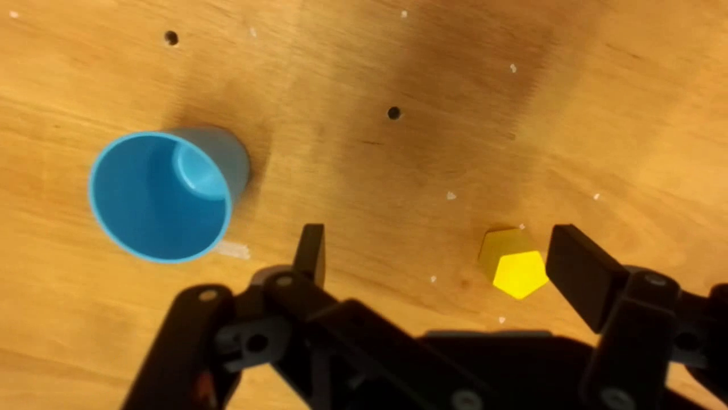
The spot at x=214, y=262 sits 33.8 centimeters from the camera.
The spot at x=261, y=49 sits 28.1 centimeters from the camera.
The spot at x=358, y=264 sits 33.8 centimeters from the camera.
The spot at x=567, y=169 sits 31.1 centimeters from the camera.
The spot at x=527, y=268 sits 30.5 centimeters from the camera.
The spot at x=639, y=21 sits 27.6 centimeters from the camera.
